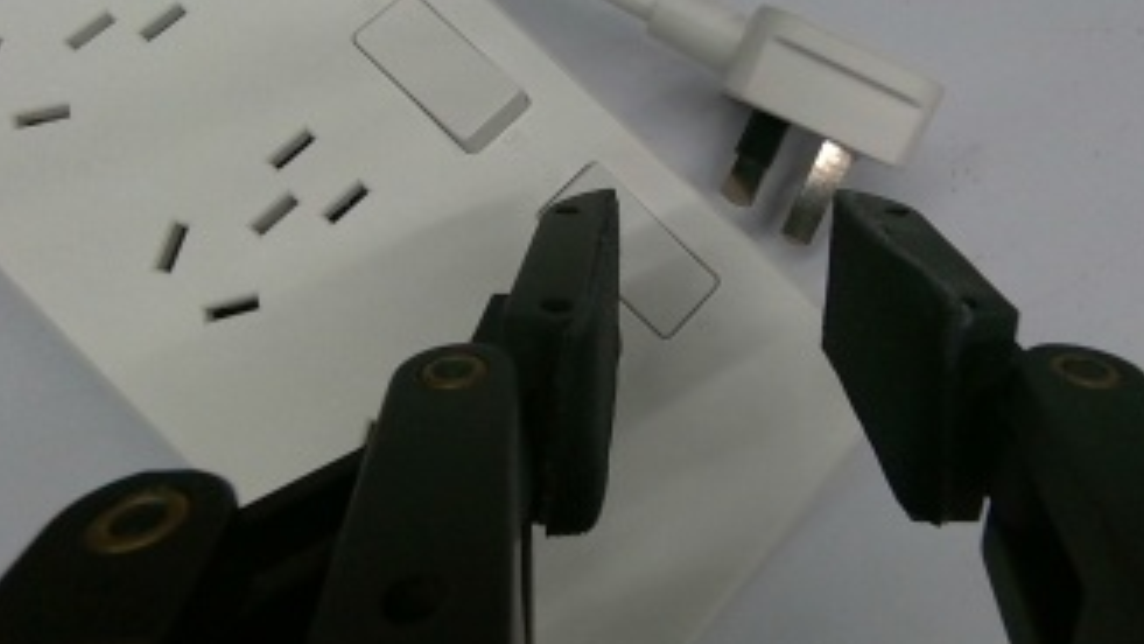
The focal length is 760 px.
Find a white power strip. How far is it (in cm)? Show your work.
Position in the image: (225, 169)
Endpoints: (147, 415), (512, 27)
Size in pixels = √((512 − 147)² + (415 − 27)²) = 533 px
True size ≈ 8.3 cm
Distance = focal length × true size / size in pixels = 760 × 8.3 / 533 = 11.8 cm
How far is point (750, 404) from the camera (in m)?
0.12
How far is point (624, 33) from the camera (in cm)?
16.0
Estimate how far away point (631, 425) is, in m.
0.12
